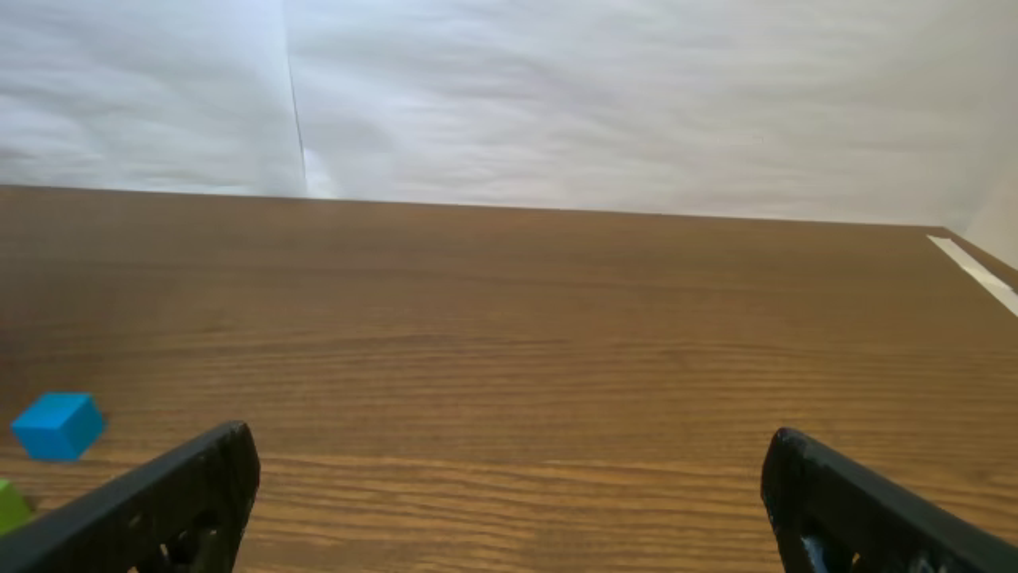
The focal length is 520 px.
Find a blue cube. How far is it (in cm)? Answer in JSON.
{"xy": [59, 425], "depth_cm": 28.8}
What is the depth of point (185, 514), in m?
0.078
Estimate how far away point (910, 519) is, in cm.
6.6
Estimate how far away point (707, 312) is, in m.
0.465
